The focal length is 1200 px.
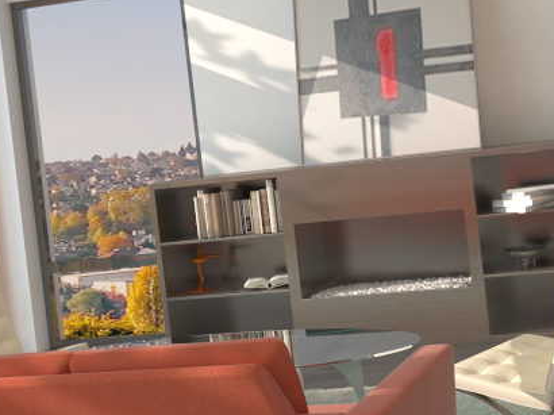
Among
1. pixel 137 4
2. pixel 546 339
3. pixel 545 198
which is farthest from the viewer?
pixel 137 4

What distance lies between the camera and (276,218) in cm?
770

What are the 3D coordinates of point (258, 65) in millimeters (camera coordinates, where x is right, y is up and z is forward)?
(-125, 984, 8293)

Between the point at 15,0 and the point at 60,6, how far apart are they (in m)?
0.33

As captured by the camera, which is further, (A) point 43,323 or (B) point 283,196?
(A) point 43,323

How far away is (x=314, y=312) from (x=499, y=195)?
1.40 metres

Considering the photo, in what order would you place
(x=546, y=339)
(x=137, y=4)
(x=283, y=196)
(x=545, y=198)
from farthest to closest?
(x=137, y=4), (x=283, y=196), (x=545, y=198), (x=546, y=339)

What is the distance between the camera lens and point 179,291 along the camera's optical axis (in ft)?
26.7

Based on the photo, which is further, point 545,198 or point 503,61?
point 503,61

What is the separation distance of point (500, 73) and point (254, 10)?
1.77 meters

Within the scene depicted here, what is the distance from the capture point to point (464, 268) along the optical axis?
725 centimetres

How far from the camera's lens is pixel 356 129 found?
7747 millimetres

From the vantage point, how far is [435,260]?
7.30 meters

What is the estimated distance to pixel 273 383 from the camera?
327 centimetres

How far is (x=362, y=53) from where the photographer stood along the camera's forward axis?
7770 millimetres

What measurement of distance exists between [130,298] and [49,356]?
539cm

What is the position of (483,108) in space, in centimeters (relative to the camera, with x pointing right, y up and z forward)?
(135, 65, 778)

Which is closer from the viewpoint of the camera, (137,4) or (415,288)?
(415,288)

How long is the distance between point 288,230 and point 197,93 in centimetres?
143

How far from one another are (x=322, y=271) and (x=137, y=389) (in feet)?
14.1

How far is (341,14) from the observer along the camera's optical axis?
7847 mm

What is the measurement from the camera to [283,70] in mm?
8235

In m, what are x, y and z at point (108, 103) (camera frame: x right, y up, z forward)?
(-1.22, 0.76, 8.81)
